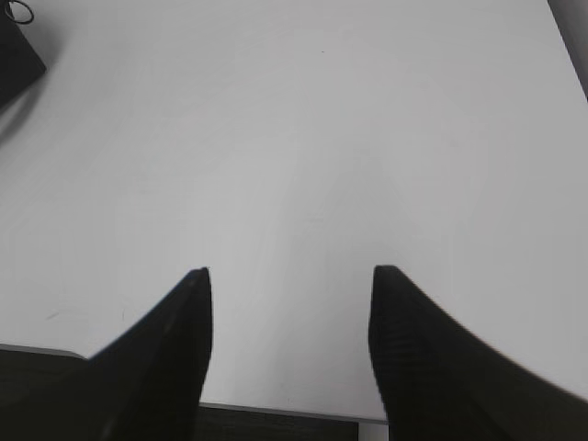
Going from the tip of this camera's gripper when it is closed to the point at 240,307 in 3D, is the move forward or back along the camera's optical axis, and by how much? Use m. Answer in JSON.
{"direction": "forward", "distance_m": 0.229}

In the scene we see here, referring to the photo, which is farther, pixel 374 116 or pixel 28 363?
pixel 374 116

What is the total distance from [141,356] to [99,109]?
17.52 inches

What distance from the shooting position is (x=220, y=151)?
0.44 metres

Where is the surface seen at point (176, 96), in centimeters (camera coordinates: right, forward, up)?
(-12.7, 48.0, 11.3)

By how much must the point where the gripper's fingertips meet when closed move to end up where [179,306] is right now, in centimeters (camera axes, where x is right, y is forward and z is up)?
(-2.3, -2.6, 0.4)

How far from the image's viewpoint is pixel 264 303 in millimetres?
352

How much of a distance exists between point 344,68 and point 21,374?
16.34 inches

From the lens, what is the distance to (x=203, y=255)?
0.37 metres

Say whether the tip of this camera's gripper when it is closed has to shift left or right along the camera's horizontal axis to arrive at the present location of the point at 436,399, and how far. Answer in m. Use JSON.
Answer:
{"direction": "right", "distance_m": 0.025}

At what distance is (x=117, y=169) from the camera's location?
42.4 cm

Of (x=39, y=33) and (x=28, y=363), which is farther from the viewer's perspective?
(x=39, y=33)

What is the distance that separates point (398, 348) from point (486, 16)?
1.904 ft

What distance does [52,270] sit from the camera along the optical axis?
36.4 cm

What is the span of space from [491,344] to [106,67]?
1.540 feet

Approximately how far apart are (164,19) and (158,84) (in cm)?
11.7

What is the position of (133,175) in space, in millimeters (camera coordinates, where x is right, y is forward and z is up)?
(-151, 420, 27)

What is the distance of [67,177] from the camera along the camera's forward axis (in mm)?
417

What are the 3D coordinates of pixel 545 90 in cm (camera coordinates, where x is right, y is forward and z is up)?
(26.9, 49.0, 12.2)

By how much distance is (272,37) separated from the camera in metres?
0.54

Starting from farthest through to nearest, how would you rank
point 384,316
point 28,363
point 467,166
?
point 467,166, point 28,363, point 384,316

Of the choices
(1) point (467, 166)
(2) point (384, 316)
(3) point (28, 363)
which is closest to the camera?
(2) point (384, 316)

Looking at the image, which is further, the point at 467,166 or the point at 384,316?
the point at 467,166

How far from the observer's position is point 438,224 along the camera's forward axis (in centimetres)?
39.4

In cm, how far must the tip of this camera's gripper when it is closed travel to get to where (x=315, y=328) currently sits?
23.2

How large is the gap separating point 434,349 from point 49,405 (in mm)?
61

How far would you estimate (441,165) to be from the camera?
0.43 meters
